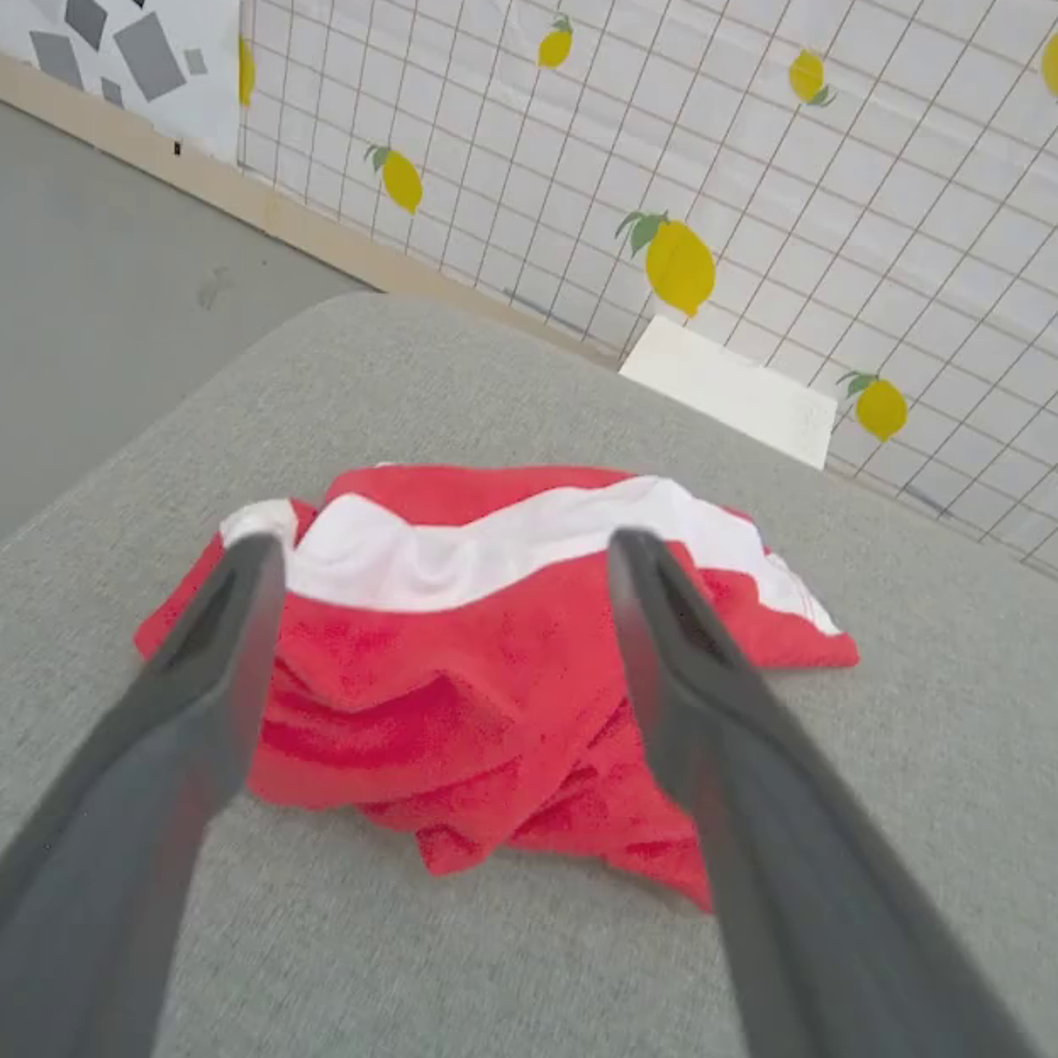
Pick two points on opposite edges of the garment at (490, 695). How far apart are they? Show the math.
Actual span ≈ 12.4 cm
Endpoints: (469, 867), (519, 468)
Span in the image = sqrt((519 - 469)^2 + (867 - 468)^2) = 402 px
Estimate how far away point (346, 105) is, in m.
0.95
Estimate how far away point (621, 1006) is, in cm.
22.4
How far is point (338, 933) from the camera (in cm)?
22.6
